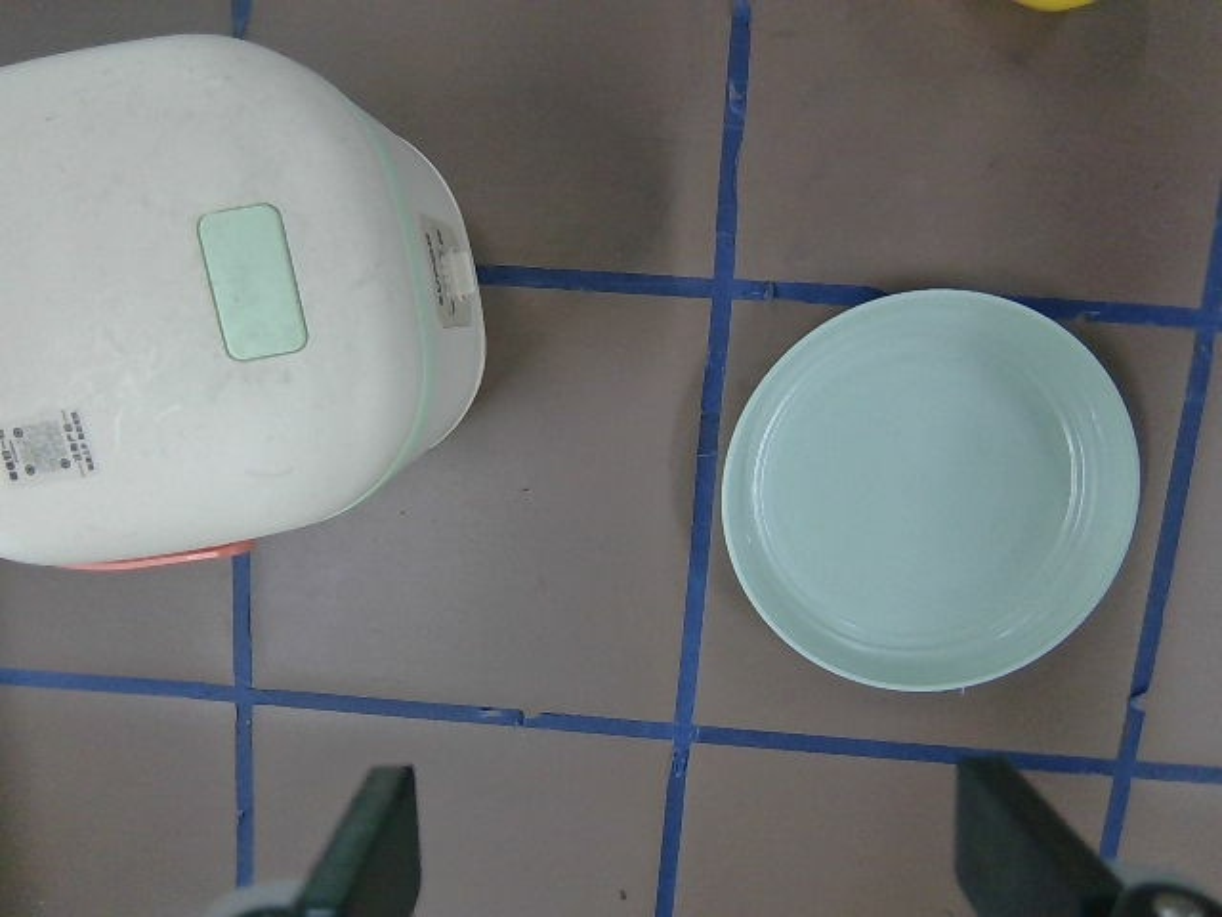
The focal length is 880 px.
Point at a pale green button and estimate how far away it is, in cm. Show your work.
Position in the image: (249, 258)
Edges: (236, 209), (269, 356)
Span in the image = sqrt((269 - 236)^2 + (356 - 209)^2) = 151 px
Real span ≈ 4.5 cm
Distance from the camera = focal length * real span / span in the image = 880 * 4.5 / 151 = 26.2 cm
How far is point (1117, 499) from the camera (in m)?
0.436
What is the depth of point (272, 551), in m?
0.483
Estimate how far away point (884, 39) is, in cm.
42.0
